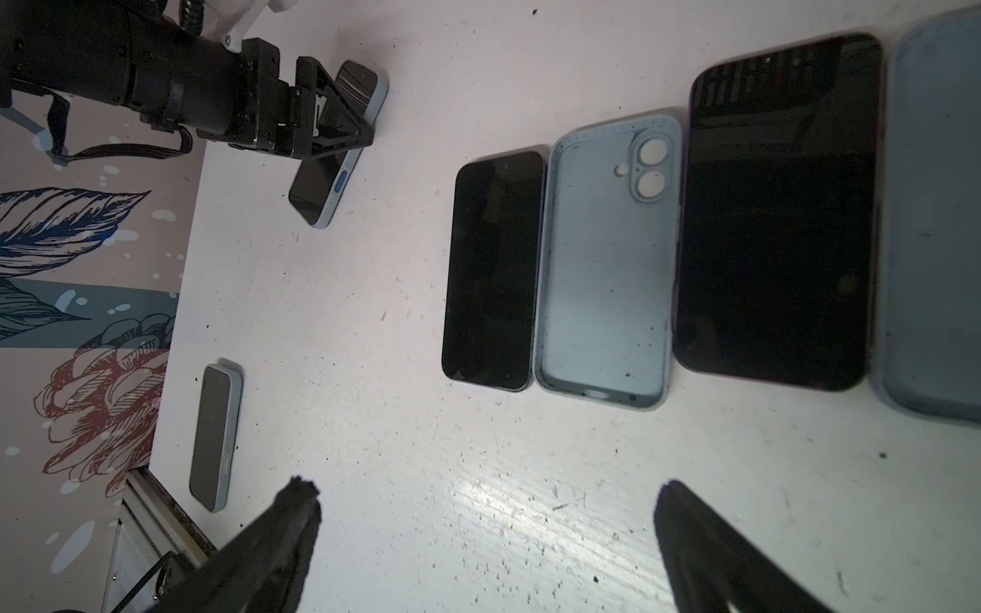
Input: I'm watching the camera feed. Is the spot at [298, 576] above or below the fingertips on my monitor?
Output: below
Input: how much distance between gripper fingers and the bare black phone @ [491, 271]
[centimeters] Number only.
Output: 15.6
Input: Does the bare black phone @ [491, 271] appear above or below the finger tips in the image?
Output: above
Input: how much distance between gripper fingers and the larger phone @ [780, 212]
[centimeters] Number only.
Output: 17.6
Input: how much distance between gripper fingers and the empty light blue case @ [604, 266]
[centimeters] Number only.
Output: 14.6
